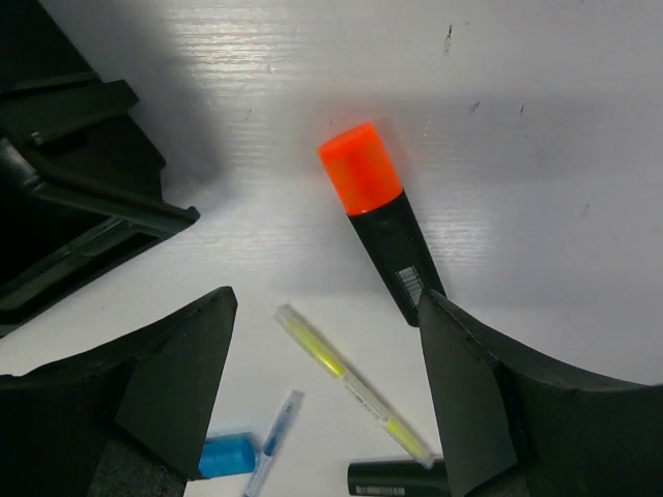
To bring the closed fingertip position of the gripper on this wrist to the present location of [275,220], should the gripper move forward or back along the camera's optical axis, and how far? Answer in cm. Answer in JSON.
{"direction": "forward", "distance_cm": 4.7}

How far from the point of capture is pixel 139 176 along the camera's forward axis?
0.525ft

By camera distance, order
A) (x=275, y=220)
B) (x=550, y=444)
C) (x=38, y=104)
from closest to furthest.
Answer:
(x=550, y=444) < (x=38, y=104) < (x=275, y=220)

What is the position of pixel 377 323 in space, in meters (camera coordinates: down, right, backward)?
(0.043, 0.020, -0.223)

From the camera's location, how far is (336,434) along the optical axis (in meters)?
0.27

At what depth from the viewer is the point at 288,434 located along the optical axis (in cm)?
26.6

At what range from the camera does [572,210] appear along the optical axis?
0.19 m

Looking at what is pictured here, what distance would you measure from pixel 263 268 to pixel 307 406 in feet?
0.33

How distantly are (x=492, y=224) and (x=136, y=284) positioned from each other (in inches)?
7.30

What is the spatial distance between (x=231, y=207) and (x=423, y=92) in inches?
3.97

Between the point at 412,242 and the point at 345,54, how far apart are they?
0.09 metres

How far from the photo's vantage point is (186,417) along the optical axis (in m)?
0.11

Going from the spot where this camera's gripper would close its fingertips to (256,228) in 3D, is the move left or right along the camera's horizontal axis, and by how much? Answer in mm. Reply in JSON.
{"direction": "left", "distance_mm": 35}

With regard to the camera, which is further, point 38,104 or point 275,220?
point 275,220

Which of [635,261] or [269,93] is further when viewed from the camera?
[635,261]

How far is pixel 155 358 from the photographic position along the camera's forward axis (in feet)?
0.29

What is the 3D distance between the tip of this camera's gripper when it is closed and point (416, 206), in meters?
0.07

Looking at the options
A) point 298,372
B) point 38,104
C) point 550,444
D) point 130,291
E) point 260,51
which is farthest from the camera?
point 298,372

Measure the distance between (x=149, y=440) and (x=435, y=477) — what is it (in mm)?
237

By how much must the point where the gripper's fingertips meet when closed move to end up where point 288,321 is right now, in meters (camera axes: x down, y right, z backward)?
(0.023, -0.023, -0.074)

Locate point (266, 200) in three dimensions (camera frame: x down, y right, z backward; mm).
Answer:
(-21, -35, -192)

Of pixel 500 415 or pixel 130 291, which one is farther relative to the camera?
pixel 130 291

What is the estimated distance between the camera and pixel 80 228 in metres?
0.17

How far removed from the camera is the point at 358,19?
0.512 ft

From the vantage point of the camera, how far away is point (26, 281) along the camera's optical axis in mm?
164

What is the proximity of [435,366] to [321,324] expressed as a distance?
0.354ft

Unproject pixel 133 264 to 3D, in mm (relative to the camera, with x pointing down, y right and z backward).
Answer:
(10, -108, -210)
